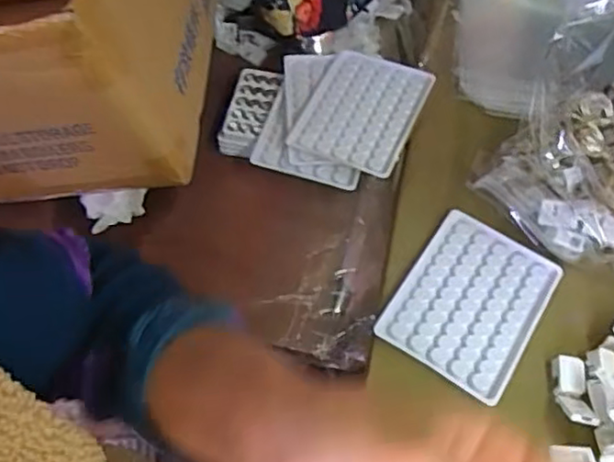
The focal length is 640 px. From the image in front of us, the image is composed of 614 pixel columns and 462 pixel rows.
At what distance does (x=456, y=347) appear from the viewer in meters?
0.451

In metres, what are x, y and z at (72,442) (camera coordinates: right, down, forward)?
(-0.103, 0.093, 0.281)

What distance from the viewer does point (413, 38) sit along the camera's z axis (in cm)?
64.9

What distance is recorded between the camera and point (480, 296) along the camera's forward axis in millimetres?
477

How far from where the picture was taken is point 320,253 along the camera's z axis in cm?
53.9

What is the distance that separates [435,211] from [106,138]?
0.256m

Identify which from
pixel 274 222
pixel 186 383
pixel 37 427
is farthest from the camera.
pixel 274 222

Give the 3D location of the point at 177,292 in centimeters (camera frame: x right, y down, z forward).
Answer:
(-7.1, 3.4, 35.3)

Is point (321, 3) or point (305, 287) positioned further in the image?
point (321, 3)

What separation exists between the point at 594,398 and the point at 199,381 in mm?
287

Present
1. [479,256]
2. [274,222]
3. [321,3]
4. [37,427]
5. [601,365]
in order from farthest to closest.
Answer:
1. [321,3]
2. [274,222]
3. [479,256]
4. [601,365]
5. [37,427]

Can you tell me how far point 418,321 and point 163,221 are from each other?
0.751 feet

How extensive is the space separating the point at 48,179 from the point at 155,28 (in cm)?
14.4

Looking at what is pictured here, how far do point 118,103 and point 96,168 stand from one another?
0.082 m

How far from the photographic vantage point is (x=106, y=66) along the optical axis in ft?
1.250

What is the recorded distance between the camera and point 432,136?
1.847 feet

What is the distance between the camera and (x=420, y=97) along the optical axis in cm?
57.9

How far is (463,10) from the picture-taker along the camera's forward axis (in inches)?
25.62

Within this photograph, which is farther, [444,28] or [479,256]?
[444,28]

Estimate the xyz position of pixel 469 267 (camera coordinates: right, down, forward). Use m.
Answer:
(0.122, 0.028, 0.489)

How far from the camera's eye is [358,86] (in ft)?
1.930

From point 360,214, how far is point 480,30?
0.245 meters

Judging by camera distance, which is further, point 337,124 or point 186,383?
point 337,124
